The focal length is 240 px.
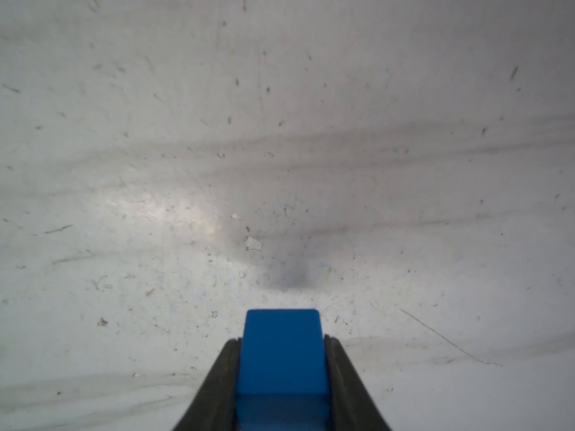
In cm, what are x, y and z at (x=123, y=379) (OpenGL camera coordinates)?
(-10.1, -9.4, -14.8)

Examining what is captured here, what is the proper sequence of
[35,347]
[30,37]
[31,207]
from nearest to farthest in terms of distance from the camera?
[30,37] < [31,207] < [35,347]

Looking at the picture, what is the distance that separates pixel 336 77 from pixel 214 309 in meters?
0.122

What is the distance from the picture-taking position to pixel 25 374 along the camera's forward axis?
0.141 m

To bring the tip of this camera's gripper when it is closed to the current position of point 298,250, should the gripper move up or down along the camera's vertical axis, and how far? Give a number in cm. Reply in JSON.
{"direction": "up", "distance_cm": 3.4}

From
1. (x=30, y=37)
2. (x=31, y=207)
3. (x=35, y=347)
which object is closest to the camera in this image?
(x=30, y=37)

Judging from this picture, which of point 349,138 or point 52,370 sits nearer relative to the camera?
point 349,138

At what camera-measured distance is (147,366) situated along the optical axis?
14.5cm

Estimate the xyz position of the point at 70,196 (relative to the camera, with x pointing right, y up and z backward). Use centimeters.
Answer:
(-9.5, 0.8, -10.4)

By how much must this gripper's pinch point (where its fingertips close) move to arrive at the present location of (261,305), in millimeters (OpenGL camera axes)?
(-14, 4, -40)

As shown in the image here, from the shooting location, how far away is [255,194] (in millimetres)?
110

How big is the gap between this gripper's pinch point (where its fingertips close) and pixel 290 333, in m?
0.019

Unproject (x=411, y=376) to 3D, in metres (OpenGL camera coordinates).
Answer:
(0.085, -0.103, -0.166)

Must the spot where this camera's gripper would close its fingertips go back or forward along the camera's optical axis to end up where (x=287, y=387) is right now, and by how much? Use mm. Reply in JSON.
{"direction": "back", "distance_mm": 25}

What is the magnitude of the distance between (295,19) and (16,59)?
0.101 m

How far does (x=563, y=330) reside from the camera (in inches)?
6.29

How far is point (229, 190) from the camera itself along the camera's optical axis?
109mm

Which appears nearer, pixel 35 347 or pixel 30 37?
pixel 30 37

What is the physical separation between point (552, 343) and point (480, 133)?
15.8cm

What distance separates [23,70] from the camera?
3.41 inches

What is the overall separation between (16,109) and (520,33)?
196 millimetres

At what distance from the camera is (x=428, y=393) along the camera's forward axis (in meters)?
0.175

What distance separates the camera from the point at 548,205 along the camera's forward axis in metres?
0.124

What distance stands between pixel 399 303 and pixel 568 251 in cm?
9.5

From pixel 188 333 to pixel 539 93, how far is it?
0.201 metres

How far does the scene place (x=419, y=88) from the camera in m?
0.099

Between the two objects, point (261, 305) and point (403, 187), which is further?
point (261, 305)
